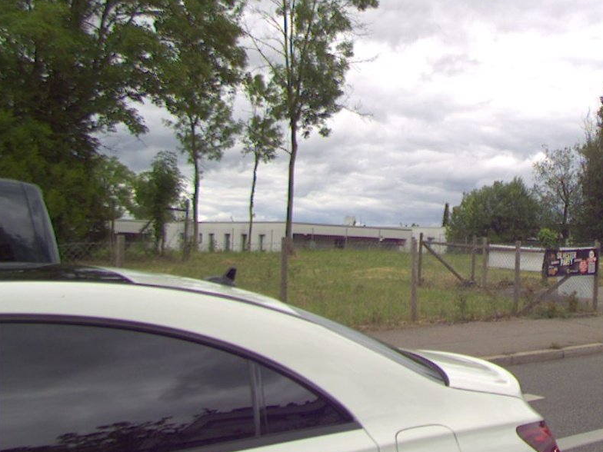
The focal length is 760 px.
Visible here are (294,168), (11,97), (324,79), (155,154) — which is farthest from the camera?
(294,168)

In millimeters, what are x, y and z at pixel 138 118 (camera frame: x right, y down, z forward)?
(-4917, -3202, 25205)

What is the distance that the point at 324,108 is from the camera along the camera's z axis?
32206mm

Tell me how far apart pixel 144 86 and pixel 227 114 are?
11384 mm

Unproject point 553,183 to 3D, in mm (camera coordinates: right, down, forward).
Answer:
(20112, -3332, 58737)

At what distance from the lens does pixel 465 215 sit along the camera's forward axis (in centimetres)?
5330

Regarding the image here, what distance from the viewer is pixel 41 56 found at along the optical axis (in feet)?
81.1

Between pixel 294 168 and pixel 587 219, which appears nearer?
pixel 294 168

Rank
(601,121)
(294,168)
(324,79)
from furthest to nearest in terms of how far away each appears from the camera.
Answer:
1. (601,121)
2. (294,168)
3. (324,79)

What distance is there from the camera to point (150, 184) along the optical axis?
28.5 m

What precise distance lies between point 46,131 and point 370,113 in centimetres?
1455

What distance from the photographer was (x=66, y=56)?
80.0ft

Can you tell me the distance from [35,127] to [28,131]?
268mm

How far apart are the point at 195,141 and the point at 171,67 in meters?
17.5

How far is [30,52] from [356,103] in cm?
1461

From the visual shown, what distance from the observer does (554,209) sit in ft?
189

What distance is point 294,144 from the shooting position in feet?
111

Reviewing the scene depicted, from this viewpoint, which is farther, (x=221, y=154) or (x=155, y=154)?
(x=221, y=154)

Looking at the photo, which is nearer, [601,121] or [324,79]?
[324,79]

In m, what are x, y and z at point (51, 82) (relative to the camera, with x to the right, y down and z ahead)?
(-7.94, -4.48, 26.98)

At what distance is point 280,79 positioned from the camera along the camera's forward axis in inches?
1334

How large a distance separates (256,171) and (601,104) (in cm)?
3538

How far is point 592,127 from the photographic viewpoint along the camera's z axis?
58407mm
